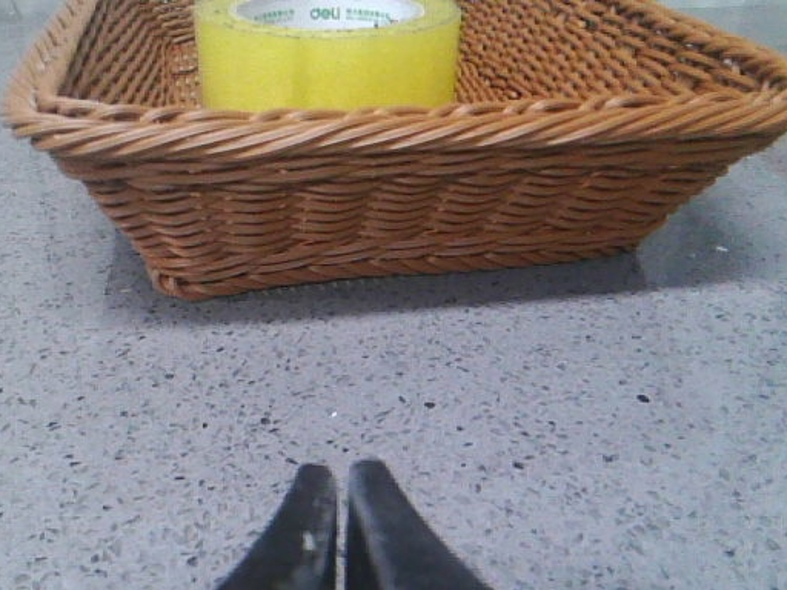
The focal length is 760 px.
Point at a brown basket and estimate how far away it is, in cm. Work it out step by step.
Position in the image: (598, 114)
Edges: (40, 149), (758, 149)
Size in the image = 758 - 40 = 718 px
Physical size ≈ 19.9 cm
Distance from the camera = focal length · physical size / size in the image = 760 · 19.9 / 718 = 21.1 cm
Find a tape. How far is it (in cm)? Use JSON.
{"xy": [338, 54], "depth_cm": 27.2}
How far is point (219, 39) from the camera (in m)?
0.28
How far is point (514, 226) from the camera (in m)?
0.24
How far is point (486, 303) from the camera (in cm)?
24.8
